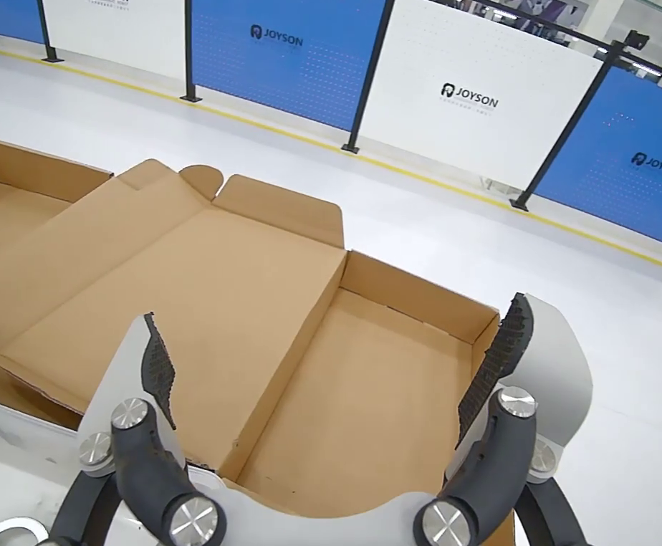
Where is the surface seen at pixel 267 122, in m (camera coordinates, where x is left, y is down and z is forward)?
(0.512, -1.134, 2.697)

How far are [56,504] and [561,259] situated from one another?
2.562 metres

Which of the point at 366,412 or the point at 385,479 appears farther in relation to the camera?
the point at 366,412

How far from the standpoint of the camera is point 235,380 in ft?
0.931

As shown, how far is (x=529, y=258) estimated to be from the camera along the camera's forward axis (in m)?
2.071

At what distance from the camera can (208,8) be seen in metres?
2.454

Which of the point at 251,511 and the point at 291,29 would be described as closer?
the point at 251,511

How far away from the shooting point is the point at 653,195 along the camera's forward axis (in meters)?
2.343

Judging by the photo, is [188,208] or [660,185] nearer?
[188,208]

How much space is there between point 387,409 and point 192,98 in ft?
9.848

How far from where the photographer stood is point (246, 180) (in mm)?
473

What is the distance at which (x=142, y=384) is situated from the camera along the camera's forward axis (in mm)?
90

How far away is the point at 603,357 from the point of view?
1.539 metres

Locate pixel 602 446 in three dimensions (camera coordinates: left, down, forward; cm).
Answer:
(-99.1, 63.3, 117.1)

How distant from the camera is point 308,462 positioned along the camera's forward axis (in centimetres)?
30.2

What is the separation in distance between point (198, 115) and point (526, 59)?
2212 millimetres

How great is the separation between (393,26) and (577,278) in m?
1.961

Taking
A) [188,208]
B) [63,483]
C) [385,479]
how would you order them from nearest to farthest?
[63,483] < [385,479] < [188,208]

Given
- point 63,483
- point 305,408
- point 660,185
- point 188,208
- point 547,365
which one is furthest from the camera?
point 660,185

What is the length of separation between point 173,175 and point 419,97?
2.399 m

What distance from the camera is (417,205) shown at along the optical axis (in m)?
2.236

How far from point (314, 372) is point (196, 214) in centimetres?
26.1

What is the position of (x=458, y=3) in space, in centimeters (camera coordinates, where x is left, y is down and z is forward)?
(-76.8, -165.5, 211.0)
